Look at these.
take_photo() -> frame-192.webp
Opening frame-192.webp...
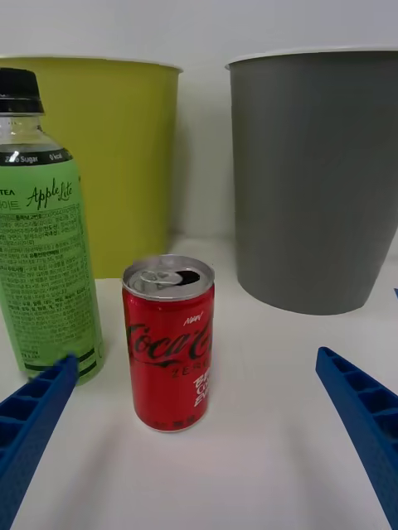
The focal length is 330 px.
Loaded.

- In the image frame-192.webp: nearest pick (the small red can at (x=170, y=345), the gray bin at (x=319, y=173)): the small red can
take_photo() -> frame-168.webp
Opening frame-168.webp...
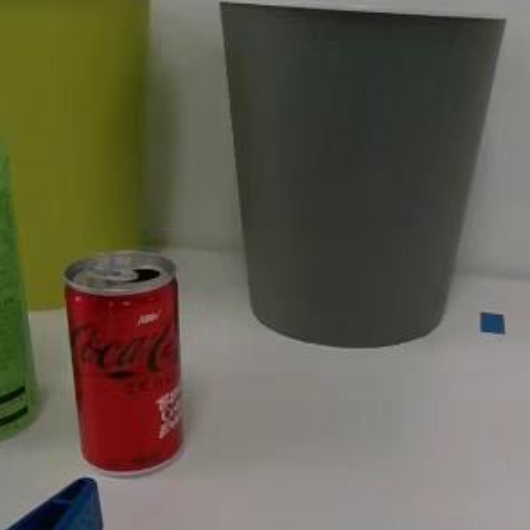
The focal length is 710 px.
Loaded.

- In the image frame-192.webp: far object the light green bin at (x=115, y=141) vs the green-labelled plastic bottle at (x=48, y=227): the light green bin
